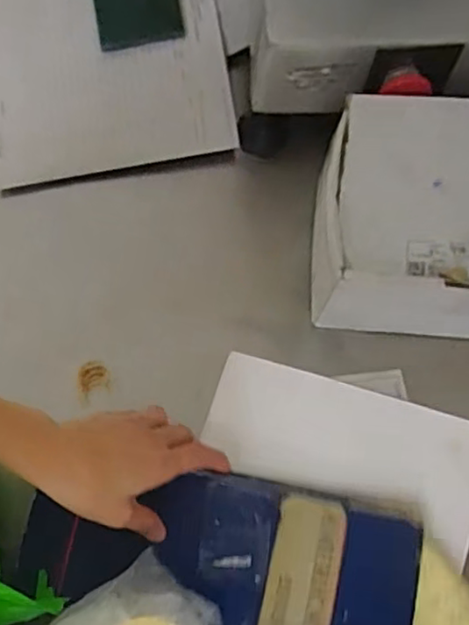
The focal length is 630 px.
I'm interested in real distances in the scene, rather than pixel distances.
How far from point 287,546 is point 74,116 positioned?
41.1cm

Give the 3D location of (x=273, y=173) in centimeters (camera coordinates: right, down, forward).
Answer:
(2.9, -11.0, 58.5)

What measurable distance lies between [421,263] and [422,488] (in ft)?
0.553

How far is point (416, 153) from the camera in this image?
1.634 ft

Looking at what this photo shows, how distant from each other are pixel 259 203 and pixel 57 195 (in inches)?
6.96

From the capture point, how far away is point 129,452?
384 millimetres

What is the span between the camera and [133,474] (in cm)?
38.4

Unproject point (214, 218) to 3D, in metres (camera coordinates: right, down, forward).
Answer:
(-0.020, -0.075, 0.585)

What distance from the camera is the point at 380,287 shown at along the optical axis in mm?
465

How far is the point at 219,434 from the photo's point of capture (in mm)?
511

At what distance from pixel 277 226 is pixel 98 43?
0.798 feet

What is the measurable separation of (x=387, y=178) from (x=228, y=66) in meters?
0.209

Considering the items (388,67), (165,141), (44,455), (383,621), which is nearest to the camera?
(44,455)

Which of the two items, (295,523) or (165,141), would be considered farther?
(165,141)

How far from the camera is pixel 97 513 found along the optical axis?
0.375 metres

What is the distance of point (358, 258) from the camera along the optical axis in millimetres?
471

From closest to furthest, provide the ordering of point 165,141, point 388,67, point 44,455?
point 44,455, point 388,67, point 165,141

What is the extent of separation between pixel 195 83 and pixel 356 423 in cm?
32.0

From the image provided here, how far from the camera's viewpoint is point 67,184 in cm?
58.0

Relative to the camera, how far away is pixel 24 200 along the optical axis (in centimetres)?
57.6

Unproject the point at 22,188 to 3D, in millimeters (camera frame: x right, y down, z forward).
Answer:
(-187, -103, 572)

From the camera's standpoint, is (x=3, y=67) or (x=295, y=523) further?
(x=3, y=67)

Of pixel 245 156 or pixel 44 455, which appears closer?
pixel 44 455
